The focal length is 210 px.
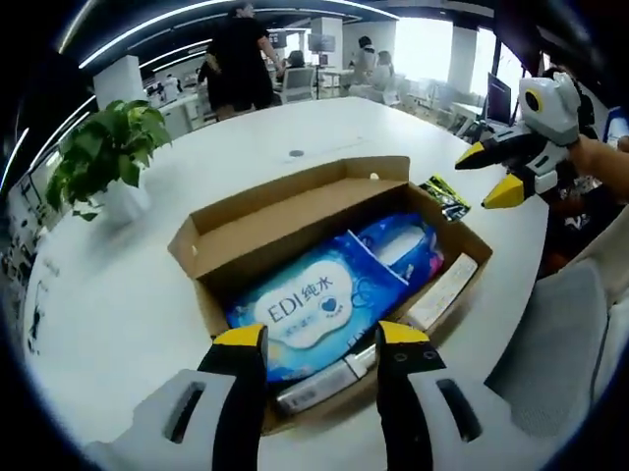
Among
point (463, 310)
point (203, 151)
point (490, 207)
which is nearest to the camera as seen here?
point (490, 207)

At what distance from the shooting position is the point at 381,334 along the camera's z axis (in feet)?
0.324

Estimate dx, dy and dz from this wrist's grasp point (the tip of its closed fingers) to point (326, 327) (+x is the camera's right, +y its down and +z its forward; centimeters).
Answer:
(0.8, 4.2, 6.6)

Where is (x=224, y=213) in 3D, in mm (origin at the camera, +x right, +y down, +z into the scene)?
(-155, -33, 305)

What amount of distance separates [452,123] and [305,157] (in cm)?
246.5

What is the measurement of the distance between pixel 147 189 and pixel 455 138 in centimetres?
113.5

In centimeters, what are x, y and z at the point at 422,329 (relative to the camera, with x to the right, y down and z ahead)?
(9.4, 8.9, 16.3)

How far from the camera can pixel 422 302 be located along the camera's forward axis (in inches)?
7.03

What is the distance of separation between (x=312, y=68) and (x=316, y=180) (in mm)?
2544

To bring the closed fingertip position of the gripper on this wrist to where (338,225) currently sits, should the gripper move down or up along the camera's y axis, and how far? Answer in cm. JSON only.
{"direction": "up", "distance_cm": 6.1}

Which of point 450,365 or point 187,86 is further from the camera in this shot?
point 187,86

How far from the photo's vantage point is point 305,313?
0.199 metres

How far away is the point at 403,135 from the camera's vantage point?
62.1cm

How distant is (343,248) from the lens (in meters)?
0.234

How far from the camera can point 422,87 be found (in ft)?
10.933

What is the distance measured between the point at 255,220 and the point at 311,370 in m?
0.212

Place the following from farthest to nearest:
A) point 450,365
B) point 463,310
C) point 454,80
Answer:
point 454,80
point 463,310
point 450,365

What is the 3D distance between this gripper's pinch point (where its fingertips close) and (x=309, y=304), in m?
0.083

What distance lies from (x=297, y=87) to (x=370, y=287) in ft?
8.855

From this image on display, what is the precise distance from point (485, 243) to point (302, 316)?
0.739ft

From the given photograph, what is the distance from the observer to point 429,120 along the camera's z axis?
324.7cm

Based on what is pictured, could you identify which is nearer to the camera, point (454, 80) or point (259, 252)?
point (259, 252)

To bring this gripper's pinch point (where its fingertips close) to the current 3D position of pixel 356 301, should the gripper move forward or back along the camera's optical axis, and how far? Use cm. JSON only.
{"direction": "forward", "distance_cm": 8.0}

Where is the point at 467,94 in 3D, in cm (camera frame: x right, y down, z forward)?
(300.7, -288.1, 273.9)

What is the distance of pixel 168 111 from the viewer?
183.3 cm

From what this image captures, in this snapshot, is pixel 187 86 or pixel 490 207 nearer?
pixel 490 207

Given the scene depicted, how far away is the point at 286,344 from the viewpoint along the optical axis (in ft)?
0.598
